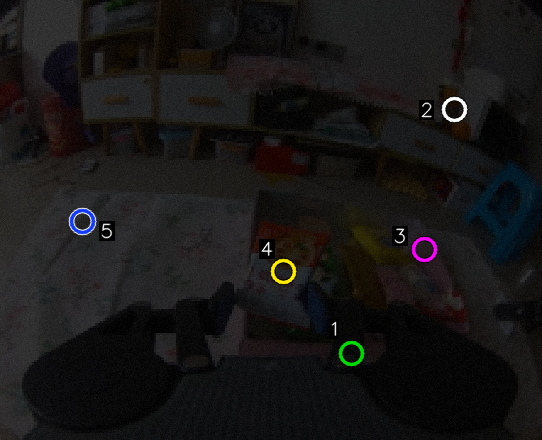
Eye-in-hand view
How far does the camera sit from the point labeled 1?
Around 63 millimetres.
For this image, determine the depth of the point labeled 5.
I'd say 273 millimetres.
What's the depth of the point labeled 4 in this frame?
I'd estimate 154 millimetres.
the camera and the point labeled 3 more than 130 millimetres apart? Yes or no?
yes
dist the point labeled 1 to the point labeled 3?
318 millimetres or so.
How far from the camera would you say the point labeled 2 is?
Maybe 907 millimetres.
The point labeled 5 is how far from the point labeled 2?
1475 millimetres
